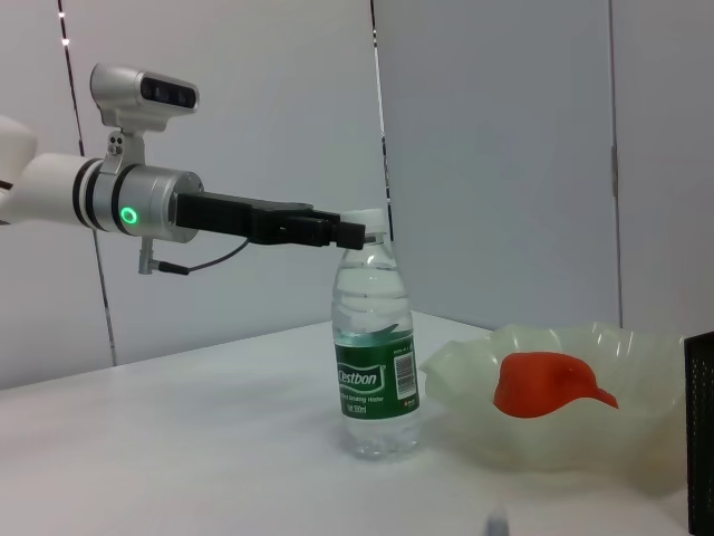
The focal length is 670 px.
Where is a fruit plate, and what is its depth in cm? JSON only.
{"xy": [558, 429], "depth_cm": 42.4}
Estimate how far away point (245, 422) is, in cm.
59.9
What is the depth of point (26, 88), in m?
0.784
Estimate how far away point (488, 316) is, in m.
0.849
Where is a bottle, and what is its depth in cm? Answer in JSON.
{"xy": [374, 355], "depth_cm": 47.4}
